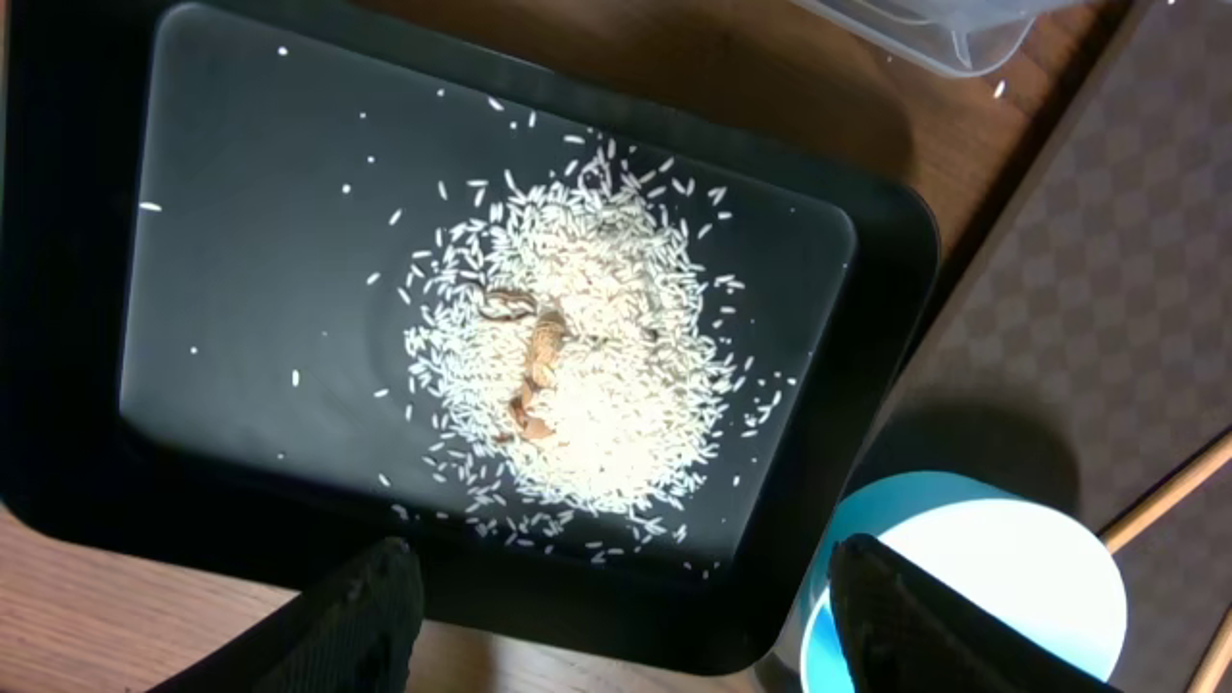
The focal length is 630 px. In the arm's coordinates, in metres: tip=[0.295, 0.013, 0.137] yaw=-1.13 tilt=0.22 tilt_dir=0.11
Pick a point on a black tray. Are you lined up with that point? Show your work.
Black tray: at (262, 518)
Going straight down, the gripper lands at: (590, 346)
Gap right in the picture ~ -0.125 m
Gap up in the picture ~ -0.068 m
Picture right, in the arm's axes = (cos(yaw), sin(yaw)) = (cos(-1.13), sin(-1.13)) = (0.427, -0.904)
Picture up, in the arm's axes = (-sin(yaw), cos(yaw)) = (0.904, 0.427)
Move = gap right * picture right + gap up * picture up = -0.125 * (0.427, -0.904) + (-0.068) * (0.904, 0.427) = (-0.115, 0.084) m
New position = tip + move = (0.295, 0.013) + (-0.115, 0.084) = (0.180, 0.097) m
Distance to move = sqrt((-0.115)**2 + 0.084**2) = 0.142 m
Lined up (within 0.02 m)? 0.142 >= 0.02, so no
